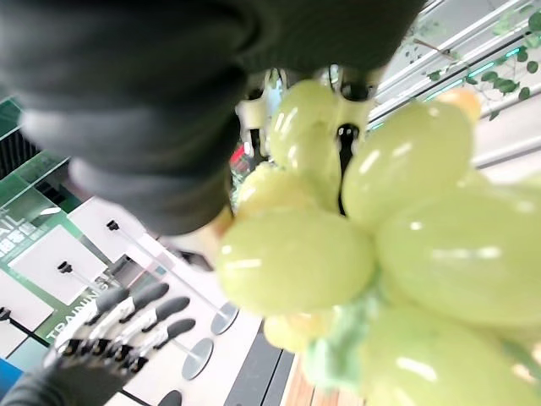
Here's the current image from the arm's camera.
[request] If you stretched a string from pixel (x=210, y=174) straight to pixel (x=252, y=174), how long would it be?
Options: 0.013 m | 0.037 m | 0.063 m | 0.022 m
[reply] 0.037 m
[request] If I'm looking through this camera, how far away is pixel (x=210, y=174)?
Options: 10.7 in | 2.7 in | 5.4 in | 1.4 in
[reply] 2.7 in
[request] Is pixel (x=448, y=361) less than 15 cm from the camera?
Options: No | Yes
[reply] Yes
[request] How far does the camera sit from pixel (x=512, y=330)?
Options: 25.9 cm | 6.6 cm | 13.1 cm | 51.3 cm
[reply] 6.6 cm
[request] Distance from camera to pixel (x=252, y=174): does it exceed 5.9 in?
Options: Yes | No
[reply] No
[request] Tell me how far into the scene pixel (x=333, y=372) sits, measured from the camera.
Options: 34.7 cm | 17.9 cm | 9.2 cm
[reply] 9.2 cm
